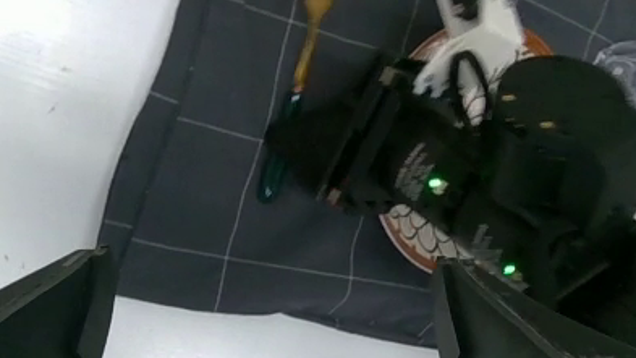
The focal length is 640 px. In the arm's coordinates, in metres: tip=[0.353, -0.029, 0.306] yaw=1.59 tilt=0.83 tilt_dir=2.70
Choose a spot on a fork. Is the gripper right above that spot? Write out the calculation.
Fork: pixel (327, 5)
Spot straight below the gripper: (88, 156)
Offset right in the image ≈ 0.169 m
Offset up in the image ≈ 0.105 m
Image right, in the arm's axes = (cos(yaw), sin(yaw)) = (cos(1.59), sin(1.59)) = (-0.019, 1.000)
Image up, in the arm's axes = (-sin(yaw), cos(yaw)) = (-1.000, -0.019)
Move = offset right × image right + offset up × image up = 0.169 × (-0.019, 1.000) + 0.105 × (-1.000, -0.019) = (-0.108, 0.167) m
Target = tip + move = (0.353, -0.029) + (-0.108, 0.167) = (0.245, 0.138) m
Distance to move = √((-0.108)² + 0.167²) = 0.199 m
Lined up (within 0.02 m)? 0.199 ≥ 0.02, so no
